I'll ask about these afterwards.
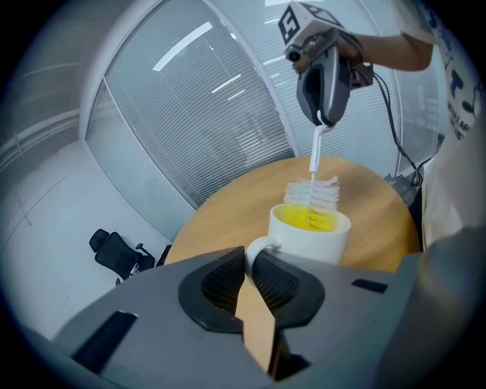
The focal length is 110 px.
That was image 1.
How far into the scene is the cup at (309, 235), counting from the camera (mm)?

63 mm

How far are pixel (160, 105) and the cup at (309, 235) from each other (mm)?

1097 mm

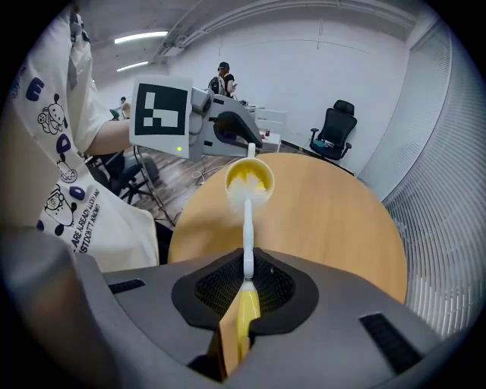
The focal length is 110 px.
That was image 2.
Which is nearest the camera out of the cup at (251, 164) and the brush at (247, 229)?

The brush

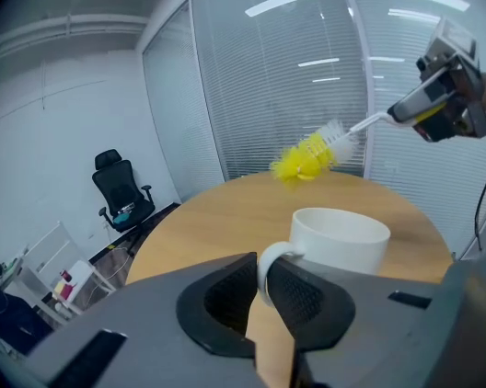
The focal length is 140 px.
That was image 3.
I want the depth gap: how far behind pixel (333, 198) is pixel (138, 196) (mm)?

1195 mm

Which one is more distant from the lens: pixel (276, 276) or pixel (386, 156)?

Pixel (386, 156)

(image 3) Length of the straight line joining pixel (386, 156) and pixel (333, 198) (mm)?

460 mm

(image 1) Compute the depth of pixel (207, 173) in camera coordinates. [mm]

925 mm

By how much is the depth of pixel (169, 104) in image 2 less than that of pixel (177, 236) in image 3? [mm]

372 mm

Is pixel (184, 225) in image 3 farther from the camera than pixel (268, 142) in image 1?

No

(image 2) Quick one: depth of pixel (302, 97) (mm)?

1611 mm

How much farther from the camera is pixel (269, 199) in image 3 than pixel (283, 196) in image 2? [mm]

135 mm

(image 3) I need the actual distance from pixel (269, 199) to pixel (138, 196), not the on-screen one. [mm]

1861 mm

